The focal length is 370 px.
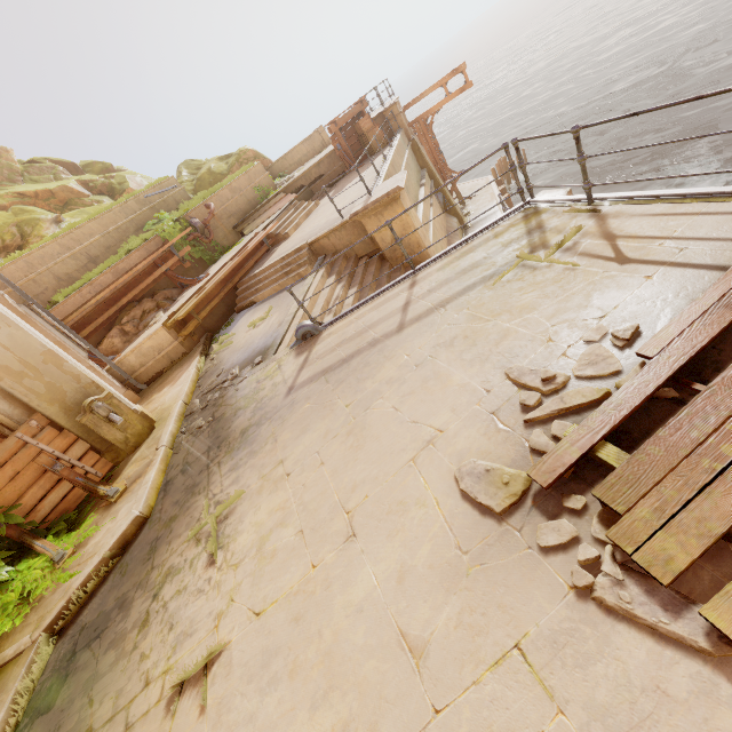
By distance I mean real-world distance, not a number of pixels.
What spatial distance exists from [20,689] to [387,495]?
4.52 metres

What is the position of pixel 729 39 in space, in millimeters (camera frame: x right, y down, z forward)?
(24898, -22388, 25094)

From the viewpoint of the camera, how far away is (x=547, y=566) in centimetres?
225

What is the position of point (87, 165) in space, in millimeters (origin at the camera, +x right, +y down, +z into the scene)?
(-19119, -13779, 25125)

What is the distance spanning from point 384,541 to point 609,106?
3795 cm

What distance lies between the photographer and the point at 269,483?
4383 mm

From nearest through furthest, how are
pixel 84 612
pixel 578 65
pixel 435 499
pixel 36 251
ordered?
1. pixel 435 499
2. pixel 84 612
3. pixel 36 251
4. pixel 578 65

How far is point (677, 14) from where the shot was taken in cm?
3559

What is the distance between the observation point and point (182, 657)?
326cm

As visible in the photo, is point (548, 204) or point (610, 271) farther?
point (548, 204)

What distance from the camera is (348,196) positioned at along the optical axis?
12.9 m

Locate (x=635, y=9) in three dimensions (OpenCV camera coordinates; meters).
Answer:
(34.43, -45.54, 46.78)

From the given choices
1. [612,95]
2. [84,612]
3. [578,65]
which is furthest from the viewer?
[578,65]

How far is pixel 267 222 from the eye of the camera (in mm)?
14820

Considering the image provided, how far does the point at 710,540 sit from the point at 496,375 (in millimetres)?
1988

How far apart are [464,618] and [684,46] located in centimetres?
4466

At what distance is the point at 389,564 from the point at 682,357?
2618 mm

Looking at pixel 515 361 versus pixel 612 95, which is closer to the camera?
pixel 515 361

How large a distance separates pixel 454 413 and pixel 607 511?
1515 millimetres

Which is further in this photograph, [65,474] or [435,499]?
[65,474]

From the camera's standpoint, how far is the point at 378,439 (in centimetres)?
389

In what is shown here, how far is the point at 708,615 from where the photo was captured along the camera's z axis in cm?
167

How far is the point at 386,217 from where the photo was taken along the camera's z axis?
966cm
